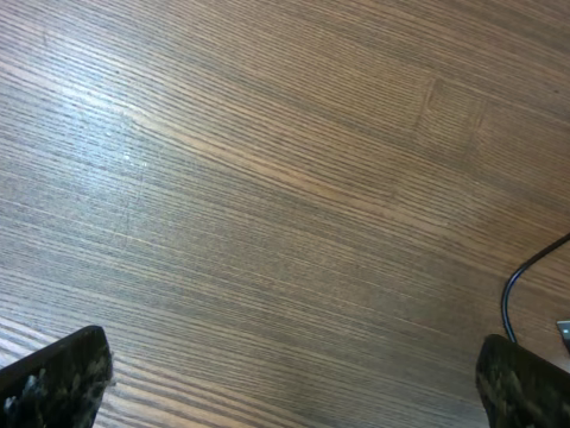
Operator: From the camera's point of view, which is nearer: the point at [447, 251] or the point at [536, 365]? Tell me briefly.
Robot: The closer one is the point at [536, 365].
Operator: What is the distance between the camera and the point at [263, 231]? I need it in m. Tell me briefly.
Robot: Estimated at 0.226 m.
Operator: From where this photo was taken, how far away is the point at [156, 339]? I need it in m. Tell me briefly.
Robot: I'd estimate 0.220 m.
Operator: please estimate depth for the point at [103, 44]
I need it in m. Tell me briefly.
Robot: Looks like 0.222 m.
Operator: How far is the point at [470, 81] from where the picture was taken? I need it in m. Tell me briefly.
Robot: Close to 0.240 m.
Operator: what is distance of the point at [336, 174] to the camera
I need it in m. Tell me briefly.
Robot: Roughly 0.231 m from the viewpoint.
